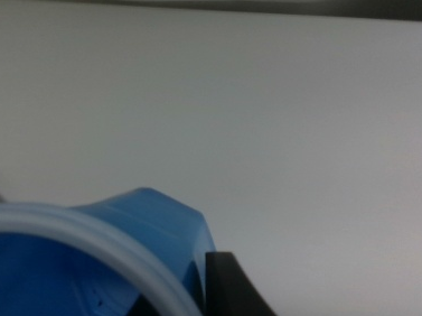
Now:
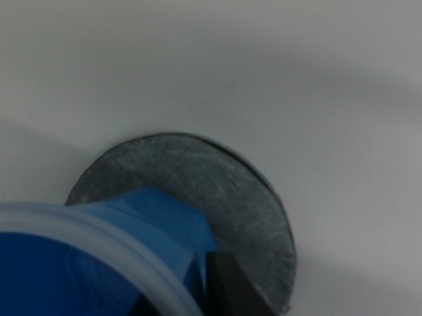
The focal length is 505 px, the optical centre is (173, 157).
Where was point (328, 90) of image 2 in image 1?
[19, 142]
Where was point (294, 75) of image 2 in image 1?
[5, 139]
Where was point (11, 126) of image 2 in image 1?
out of view
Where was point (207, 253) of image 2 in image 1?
on the gripper
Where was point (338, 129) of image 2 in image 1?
[26, 157]
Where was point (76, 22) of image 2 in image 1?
out of view
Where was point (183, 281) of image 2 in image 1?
on the gripper
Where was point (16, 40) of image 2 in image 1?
out of view
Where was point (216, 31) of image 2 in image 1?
out of view
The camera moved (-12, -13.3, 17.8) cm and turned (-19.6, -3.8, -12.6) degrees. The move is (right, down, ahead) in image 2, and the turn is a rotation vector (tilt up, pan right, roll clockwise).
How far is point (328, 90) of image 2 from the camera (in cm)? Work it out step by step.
Same point in image 1: (19, 142)
Lens distortion: small
Without the rotation = (19, 142) rotated by (19.6, 3.8, 12.6) degrees = (71, -70)
Shift in x = 71 - 328 = -257 px
Pixels from centre = 71 - 173 = -102 px
Depth = (focal length * move right - pixels from centre * move ahead) / shift = (505 * (-12) - (-102) * 17.8) / (-257) = (-6060 - (-1815.6)) / (-257) = -4244.4 / (-257) = 16.5 cm
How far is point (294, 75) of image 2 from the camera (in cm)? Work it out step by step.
Same point in image 1: (5, 139)
Lens distortion: small
Without the rotation = (5, 139) rotated by (19.6, 3.8, 12.6) degrees = (57, -76)
Shift in x = 57 - 294 = -237 px
Pixels from centre = 57 - 173 = -116 px
Depth = (focal length * move right - pixels from centre * move ahead) / shift = (505 * (-12) - (-116) * 17.8) / (-237) = (-6060 - (-2064.8)) / (-237) = -3995.2 / (-237) = 16.9 cm
